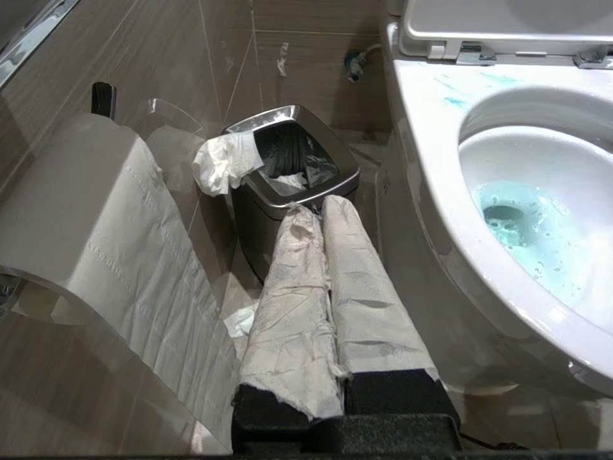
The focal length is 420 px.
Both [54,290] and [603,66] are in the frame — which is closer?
[54,290]

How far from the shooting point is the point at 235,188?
0.68 m

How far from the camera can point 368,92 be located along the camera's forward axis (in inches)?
42.61

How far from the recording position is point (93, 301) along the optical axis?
0.19 metres

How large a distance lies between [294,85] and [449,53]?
542 mm

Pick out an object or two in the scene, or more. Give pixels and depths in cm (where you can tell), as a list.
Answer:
- toilet roll (82, 218): 19.5 cm
- steel waste bin (311, 185)

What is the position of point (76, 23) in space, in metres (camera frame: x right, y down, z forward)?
(-0.178, -0.159, 0.309)

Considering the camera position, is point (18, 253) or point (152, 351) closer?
point (18, 253)

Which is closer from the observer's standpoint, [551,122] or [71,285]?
[71,285]

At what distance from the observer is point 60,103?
0.980 feet

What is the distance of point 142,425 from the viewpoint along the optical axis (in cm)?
52.8

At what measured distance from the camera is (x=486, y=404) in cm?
73.8

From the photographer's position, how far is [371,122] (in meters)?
1.15

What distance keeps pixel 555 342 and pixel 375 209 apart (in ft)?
2.05

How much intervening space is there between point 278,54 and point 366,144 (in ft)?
1.09

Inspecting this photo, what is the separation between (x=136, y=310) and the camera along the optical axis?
238 millimetres

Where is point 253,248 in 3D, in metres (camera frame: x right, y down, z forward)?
(-0.098, 0.034, 0.761)

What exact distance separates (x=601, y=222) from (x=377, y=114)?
640mm
